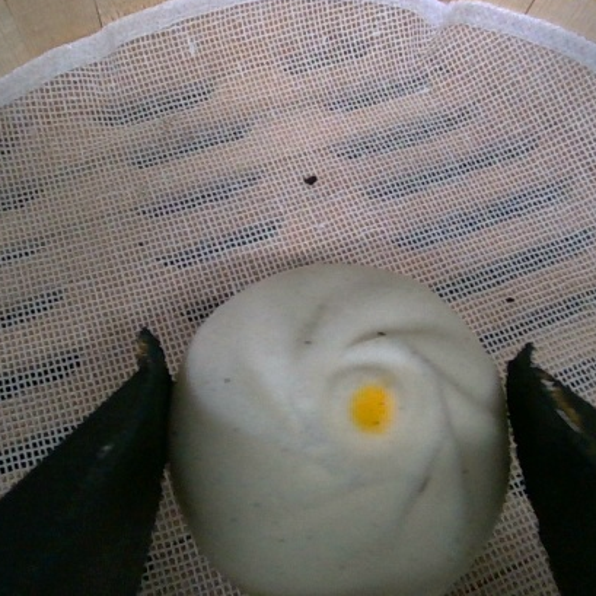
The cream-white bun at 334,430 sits 2.6 cm from the gripper's fingertips.
